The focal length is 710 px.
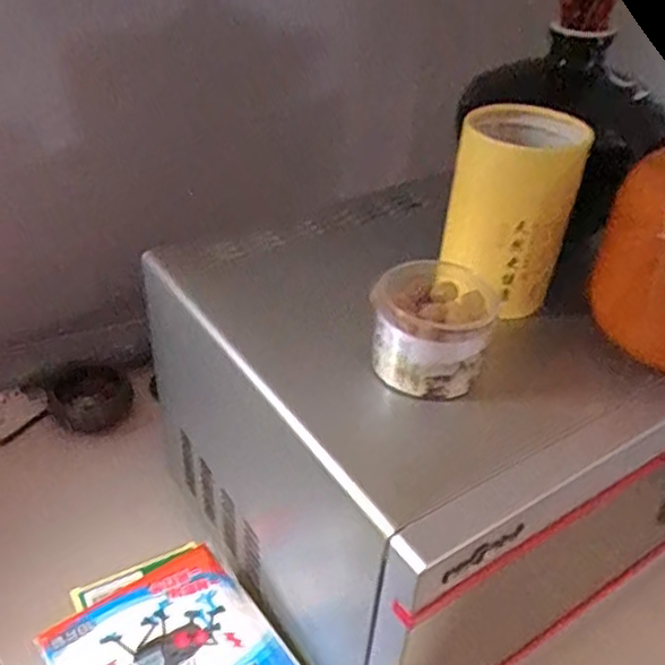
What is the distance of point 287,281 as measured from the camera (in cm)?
63.7

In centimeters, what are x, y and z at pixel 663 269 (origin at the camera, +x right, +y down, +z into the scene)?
(21.1, -4.0, 45.1)

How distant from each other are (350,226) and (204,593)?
1.108 feet

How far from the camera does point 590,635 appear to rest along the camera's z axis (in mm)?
656

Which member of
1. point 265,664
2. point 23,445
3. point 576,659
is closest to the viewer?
point 265,664

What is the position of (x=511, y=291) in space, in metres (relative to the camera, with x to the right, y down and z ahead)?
(0.130, -0.030, 0.512)

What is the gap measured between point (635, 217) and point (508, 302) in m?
0.104

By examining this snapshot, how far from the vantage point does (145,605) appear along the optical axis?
558mm

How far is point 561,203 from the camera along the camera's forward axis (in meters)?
0.480

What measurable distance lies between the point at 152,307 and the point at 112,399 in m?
0.228

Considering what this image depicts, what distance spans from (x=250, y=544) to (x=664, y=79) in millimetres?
510

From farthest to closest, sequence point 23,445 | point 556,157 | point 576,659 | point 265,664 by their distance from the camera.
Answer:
point 23,445 > point 576,659 > point 265,664 > point 556,157

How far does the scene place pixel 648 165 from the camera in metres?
0.456

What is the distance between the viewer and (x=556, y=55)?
0.564 metres

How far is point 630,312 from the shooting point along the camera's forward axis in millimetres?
466

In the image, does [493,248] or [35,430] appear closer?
[493,248]

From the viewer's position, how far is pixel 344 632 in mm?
557

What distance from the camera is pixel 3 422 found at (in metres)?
0.814

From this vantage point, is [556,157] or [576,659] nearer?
[556,157]

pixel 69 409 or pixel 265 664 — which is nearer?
pixel 265 664

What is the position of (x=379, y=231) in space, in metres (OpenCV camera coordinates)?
(0.043, -0.094, 0.653)

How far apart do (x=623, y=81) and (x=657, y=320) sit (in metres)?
0.228

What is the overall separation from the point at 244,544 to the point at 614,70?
19.15 inches
